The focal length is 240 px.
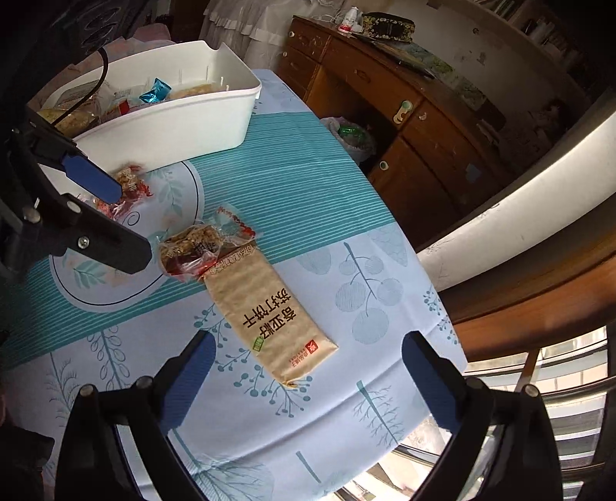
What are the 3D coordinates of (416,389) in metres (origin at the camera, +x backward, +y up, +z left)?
(-0.205, -0.130, -0.113)

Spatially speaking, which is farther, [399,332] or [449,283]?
[449,283]

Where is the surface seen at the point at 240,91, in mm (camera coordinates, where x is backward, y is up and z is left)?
(-171, 164, 65)

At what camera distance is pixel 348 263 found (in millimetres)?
237

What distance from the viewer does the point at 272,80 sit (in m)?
0.349

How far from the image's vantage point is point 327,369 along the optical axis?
190 millimetres

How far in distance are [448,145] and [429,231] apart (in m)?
0.282

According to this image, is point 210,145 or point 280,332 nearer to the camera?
point 280,332

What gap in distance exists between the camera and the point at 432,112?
48.6 centimetres

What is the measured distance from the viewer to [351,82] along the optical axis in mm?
653

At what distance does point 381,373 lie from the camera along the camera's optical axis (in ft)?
0.662

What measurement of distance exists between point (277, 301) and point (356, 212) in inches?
5.74

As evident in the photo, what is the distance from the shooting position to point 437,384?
0.071 metres

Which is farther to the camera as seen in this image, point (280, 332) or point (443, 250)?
point (443, 250)

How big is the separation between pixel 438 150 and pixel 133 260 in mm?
711

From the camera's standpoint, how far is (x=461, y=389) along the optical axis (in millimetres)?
62

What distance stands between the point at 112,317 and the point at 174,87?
0.381 metres

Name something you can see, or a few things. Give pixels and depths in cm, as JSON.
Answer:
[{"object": "tablecloth", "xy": [385, 366], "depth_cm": 20.6}, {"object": "beige cracker packet", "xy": [266, 316], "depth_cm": 17.8}]
